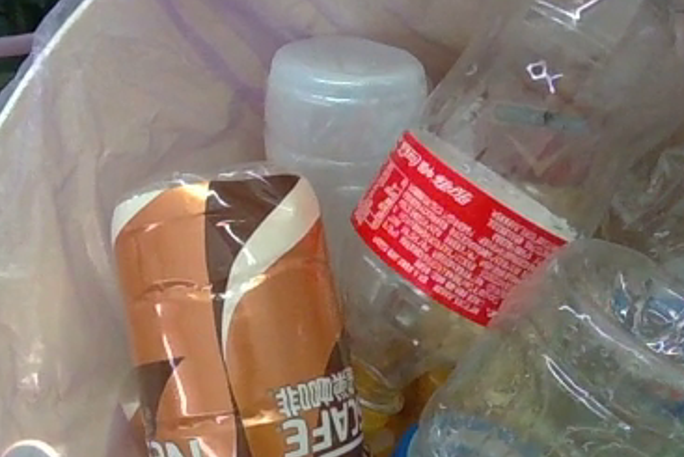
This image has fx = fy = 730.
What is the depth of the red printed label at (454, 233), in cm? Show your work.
Physical span ≈ 3.0 cm
Endpoints: (419, 286), (483, 191)
Span in pixels = √((483 - 419)² + (286 - 191)²) = 115 px
Distance from the camera = focal length × physical span / span in pixels = 730 × 3.0 / 115 = 19.0 cm
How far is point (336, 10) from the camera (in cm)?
23.7
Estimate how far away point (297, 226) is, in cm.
18.6
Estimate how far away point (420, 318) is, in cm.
20.2
